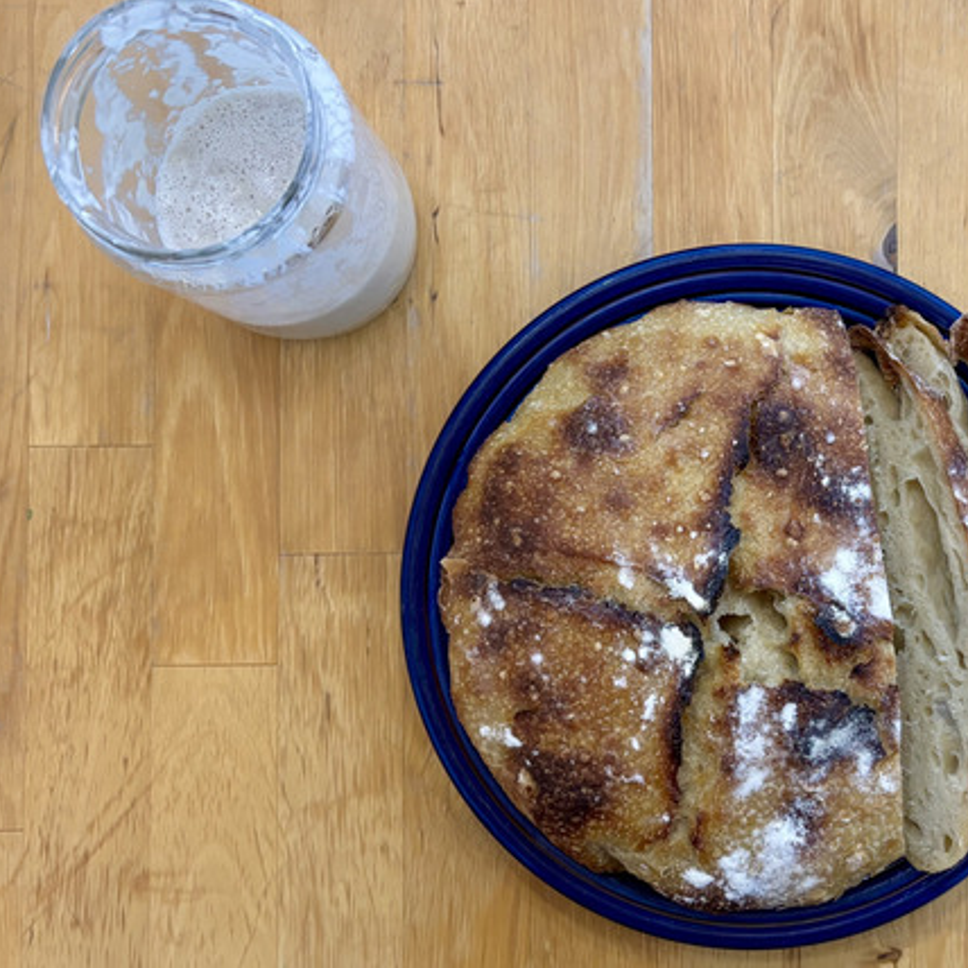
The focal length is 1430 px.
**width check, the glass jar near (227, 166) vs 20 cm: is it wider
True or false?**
false

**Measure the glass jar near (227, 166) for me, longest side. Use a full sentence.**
Tip to tip, the glass jar near (227, 166) measures about 14.5 cm.

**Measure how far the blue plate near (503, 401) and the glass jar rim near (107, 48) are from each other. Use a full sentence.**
The 3D distance between the blue plate near (503, 401) and the glass jar rim near (107, 48) comes to 18.3 cm.

